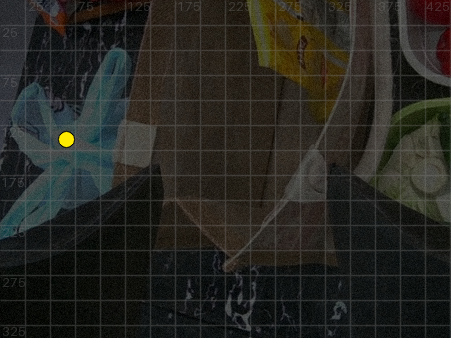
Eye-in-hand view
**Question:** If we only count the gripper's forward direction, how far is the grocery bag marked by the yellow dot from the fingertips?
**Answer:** 6.2 inches.

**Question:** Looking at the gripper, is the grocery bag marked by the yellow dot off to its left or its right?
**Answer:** Left.

